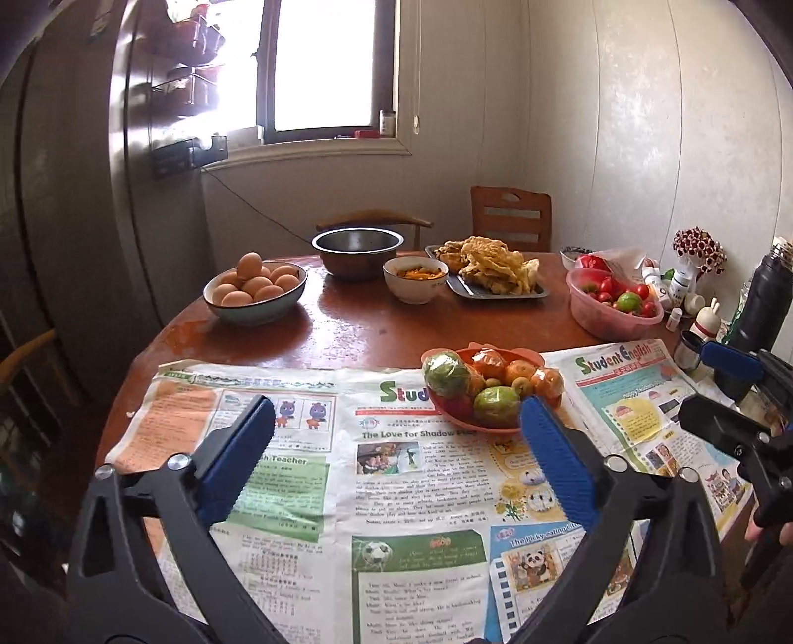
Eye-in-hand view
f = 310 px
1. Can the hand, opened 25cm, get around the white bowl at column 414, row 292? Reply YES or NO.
YES.
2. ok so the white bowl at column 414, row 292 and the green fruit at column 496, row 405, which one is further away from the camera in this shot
The white bowl.
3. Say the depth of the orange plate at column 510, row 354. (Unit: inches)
15in.
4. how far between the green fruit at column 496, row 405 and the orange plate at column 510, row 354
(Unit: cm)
11cm.
